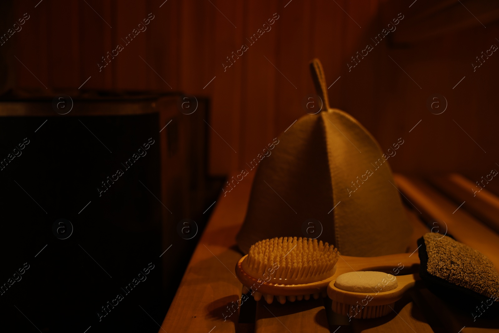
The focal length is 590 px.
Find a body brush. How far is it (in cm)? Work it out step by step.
Pixel: (287, 269)
Edge pixels: (236, 273), (335, 264)
Size in the image = sqrt((335 - 236)^2 + (273 - 264)^2) = 99 px
Real size: about 13.1 cm
Distance from the camera = focal length * real size / size in the image = 590 * 13.1 / 99 = 78.1 cm
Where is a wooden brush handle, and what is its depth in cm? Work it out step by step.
Pixel: (376, 265)
Edge pixels: (327, 289), (418, 267)
Size in the image = sqrt((418 - 327)^2 + (289 - 267)^2) = 94 px
Real size: about 12.9 cm
Distance from the camera = focal length * real size / size in the image = 590 * 12.9 / 94 = 81.0 cm
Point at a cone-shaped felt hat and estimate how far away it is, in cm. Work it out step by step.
Pixel: (328, 184)
Edge pixels: (274, 149), (407, 244)
Size in the image = sqrt((407 - 274)^2 + (244 - 149)^2) = 163 px
Real size: about 25.4 cm
Distance from the camera = focal length * real size / size in the image = 590 * 25.4 / 163 = 91.9 cm
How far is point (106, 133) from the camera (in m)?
0.924
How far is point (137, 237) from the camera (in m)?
0.973
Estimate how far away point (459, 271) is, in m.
0.753
